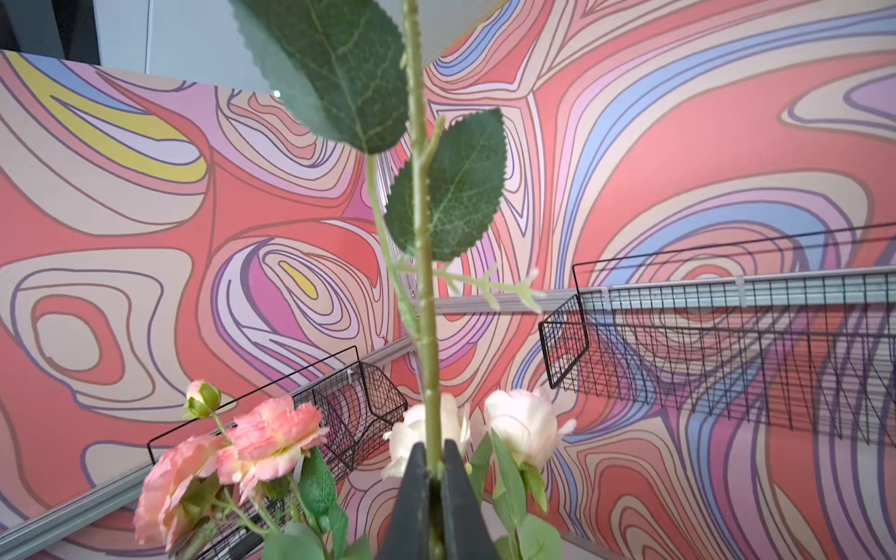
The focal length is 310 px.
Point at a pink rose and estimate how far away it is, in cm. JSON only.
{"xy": [272, 436], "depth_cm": 22.6}
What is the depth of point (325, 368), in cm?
66.8
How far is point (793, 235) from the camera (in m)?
0.38
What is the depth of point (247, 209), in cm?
59.2
